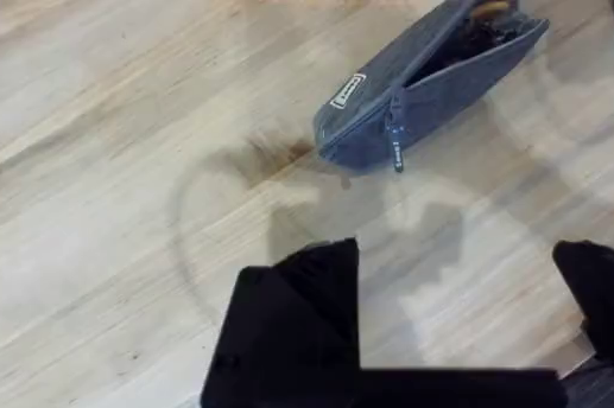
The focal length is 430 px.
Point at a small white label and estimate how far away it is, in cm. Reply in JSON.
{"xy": [341, 99], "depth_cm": 38.9}
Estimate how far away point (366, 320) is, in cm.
44.4
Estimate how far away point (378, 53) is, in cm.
39.5
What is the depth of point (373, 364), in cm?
44.8
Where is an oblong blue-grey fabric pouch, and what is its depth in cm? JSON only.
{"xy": [385, 110], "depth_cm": 34.6}
